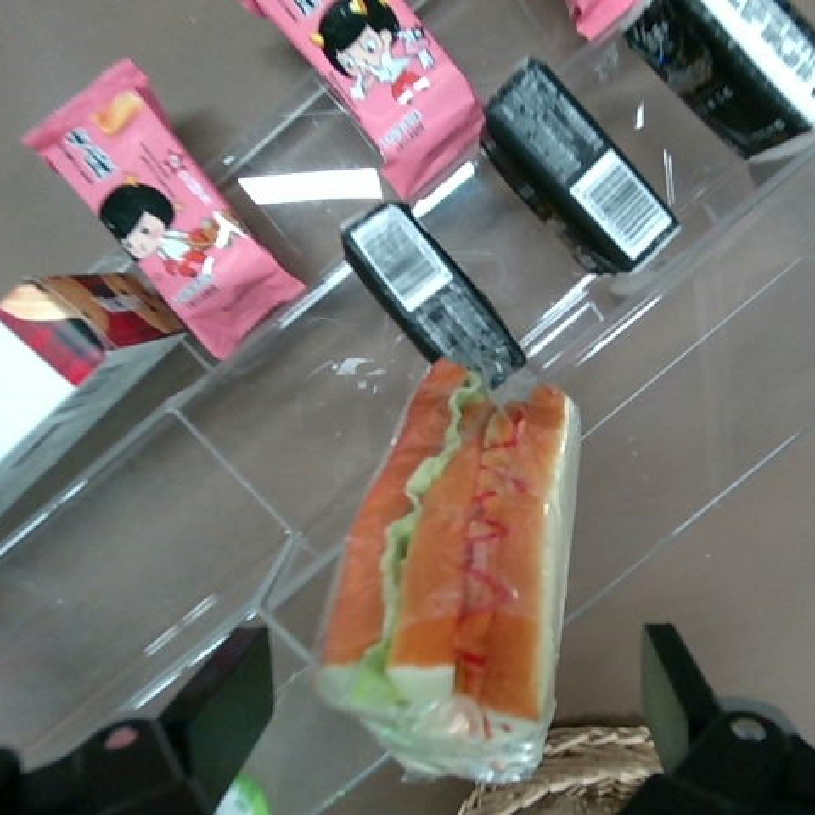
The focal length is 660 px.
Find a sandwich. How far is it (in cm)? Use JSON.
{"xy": [460, 561], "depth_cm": 14.5}
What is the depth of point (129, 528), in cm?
36.1
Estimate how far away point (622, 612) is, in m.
0.401
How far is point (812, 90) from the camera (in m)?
0.218
